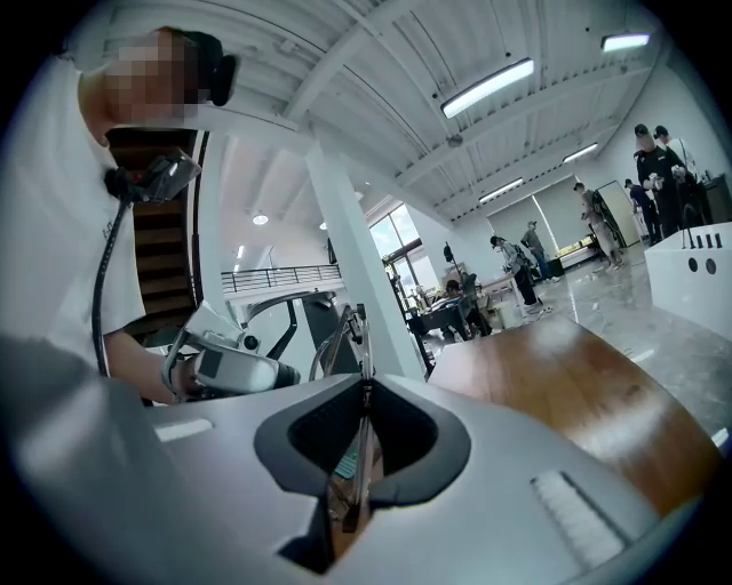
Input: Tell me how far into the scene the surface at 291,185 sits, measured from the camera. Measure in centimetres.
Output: ~424 cm
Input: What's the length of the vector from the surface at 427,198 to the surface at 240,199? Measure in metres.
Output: ~4.90 m
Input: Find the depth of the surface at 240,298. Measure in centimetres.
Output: ~497 cm
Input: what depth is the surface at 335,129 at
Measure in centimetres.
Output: ~143 cm
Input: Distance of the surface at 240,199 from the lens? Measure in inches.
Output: ~152 in
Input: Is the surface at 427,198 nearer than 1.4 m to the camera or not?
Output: No
